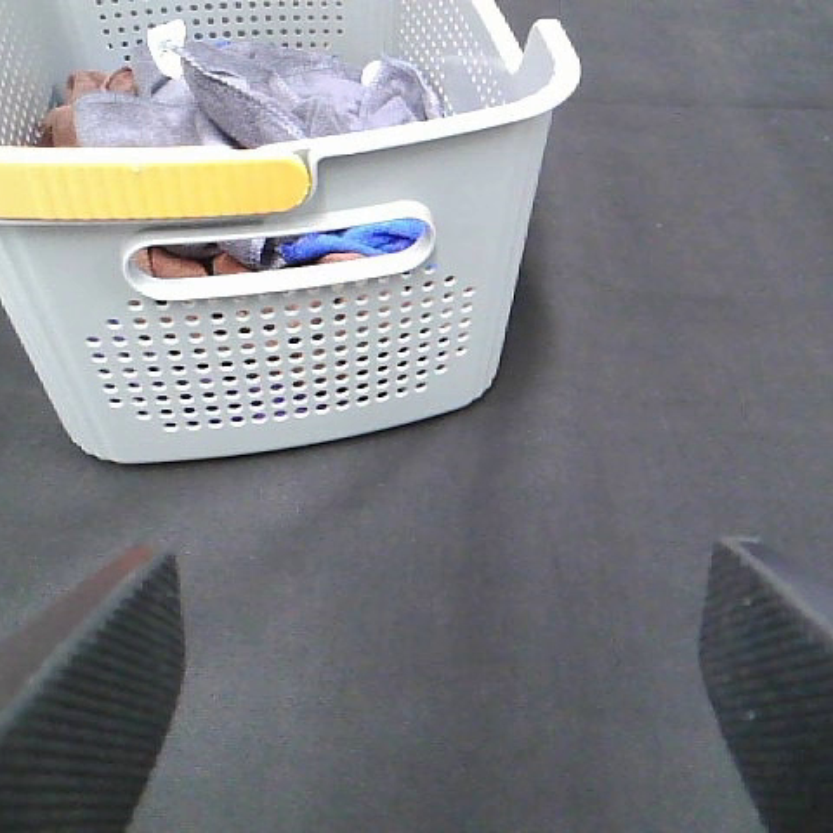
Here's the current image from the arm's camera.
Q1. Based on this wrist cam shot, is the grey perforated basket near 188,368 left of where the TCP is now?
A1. yes

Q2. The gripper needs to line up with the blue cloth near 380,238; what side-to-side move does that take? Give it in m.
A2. 0.027 m left, more or less.

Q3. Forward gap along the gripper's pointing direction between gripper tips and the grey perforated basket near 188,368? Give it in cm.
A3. 25.7 cm more.

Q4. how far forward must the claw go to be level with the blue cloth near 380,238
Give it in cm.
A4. 36.0 cm more.

